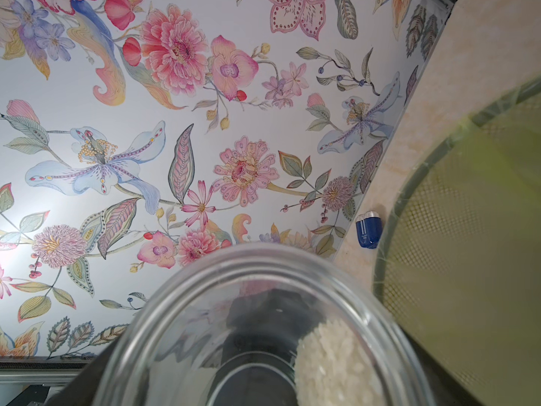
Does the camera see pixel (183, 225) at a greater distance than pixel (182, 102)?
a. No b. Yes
b.
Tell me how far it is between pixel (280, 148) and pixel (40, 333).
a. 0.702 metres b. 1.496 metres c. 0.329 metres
a.
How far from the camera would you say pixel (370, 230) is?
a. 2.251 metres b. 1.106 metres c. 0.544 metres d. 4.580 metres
c.
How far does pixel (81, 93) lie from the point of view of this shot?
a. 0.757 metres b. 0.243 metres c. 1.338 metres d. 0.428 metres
d.
